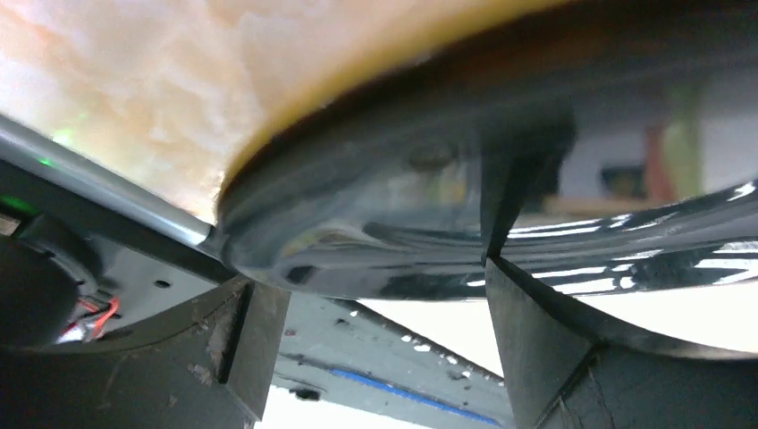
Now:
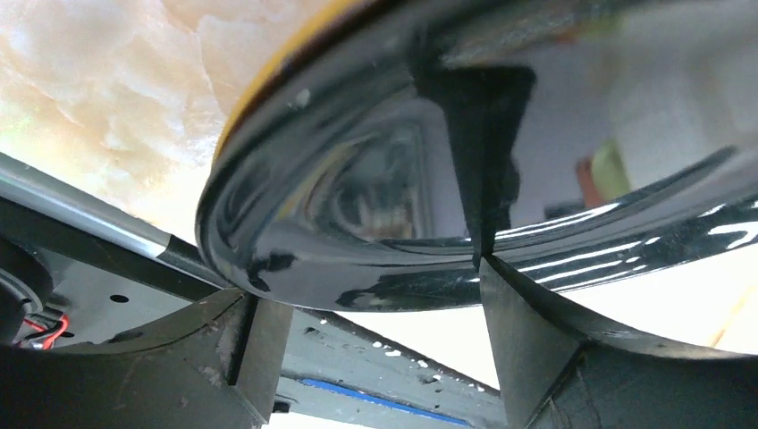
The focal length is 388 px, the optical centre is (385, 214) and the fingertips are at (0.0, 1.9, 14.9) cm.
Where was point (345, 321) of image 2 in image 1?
[374, 314]
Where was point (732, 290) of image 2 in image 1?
out of view
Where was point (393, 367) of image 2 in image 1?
[422, 362]
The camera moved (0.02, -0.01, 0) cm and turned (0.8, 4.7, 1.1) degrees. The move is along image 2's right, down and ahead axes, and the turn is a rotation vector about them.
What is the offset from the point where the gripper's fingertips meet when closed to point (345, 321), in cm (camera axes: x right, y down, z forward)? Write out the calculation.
Match in image 1: (374, 314)
Lens distortion: small
Without the rotation = (374, 314) rotated by (-0.8, -4.7, -1.1) degrees = (344, 321)
Disparity in x = 344 − 345 = -1 px, too small to triangulate
Estimated depth ≈ 19.5 cm
Right of the camera = (x − centre x) × depth ÷ focal length = (345 − 385) × 19.5 ÷ 388 = -2.0 cm
Down from the camera = (y − centre y) × depth ÷ focal length = (321 − 214) × 19.5 ÷ 388 = 5.4 cm
From the fingertips = (right, down, depth) − fingertips = (-2.0, 5.4, 19.5) − (0.0, 1.9, 14.9) = (-2.0, 3.5, 4.6) cm
Between the fingers? no
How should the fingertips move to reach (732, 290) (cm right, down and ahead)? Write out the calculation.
Match in image 1: out of view, so can't triangulate
Estimated depth ≈ 20.9 cm
Right of the camera ≈ 19.0 cm
Down from the camera ≈ 4.2 cm
From the fingertips = (right, down, depth) − fingertips = (19.0, 4.2, 20.9) − (0.0, 1.9, 14.9) = (19.0, 2.3, 6.0) cm
Between the fingers? no
